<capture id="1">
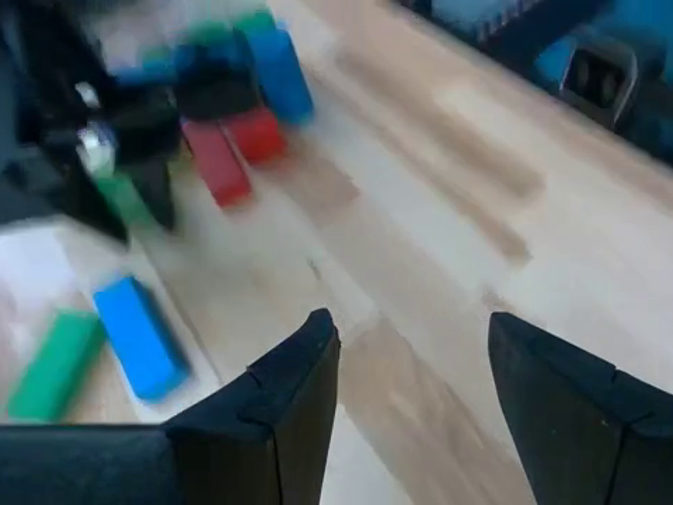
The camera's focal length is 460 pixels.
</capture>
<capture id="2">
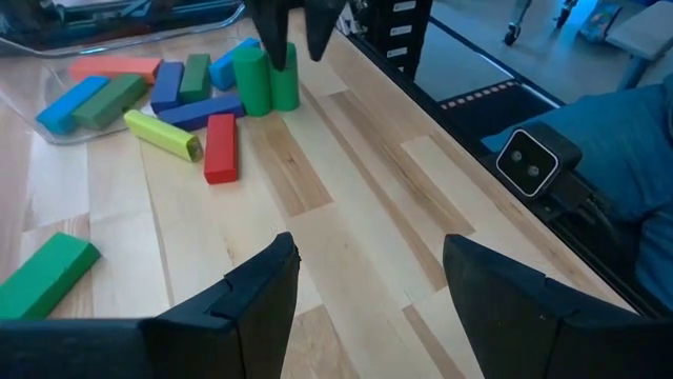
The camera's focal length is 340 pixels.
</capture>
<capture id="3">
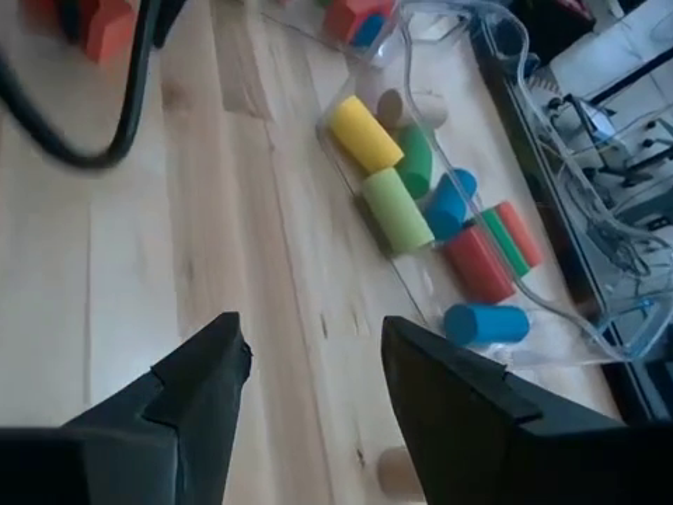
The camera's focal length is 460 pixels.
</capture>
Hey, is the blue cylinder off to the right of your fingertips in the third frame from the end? No.
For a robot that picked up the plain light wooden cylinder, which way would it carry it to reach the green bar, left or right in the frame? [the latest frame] right
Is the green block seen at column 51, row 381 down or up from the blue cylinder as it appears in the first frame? down
